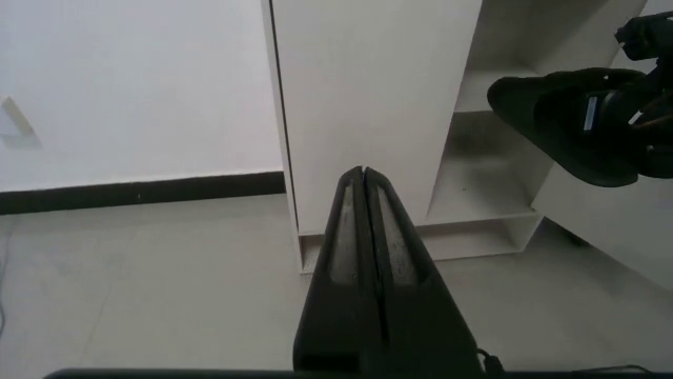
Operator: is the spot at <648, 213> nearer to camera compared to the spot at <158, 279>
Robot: Yes
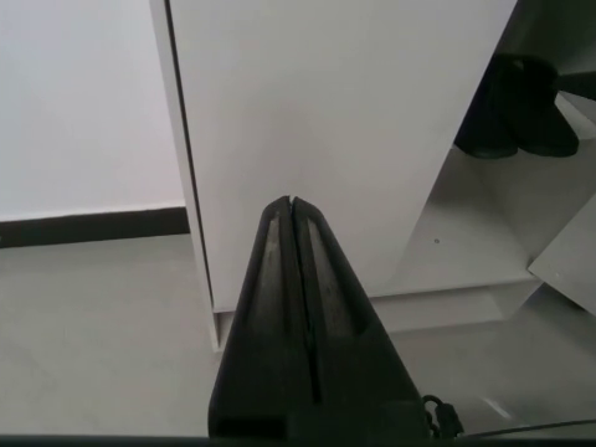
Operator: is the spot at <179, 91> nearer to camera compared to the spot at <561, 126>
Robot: Yes
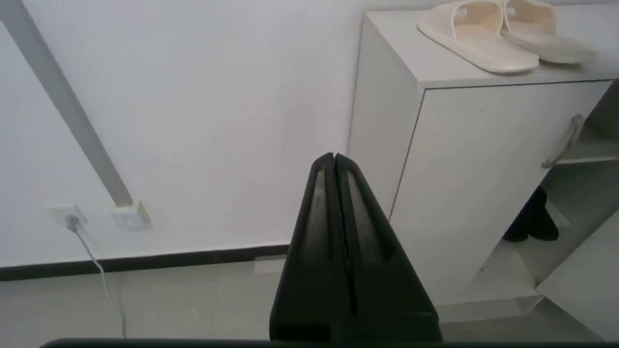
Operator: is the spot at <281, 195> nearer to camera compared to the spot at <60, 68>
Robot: No
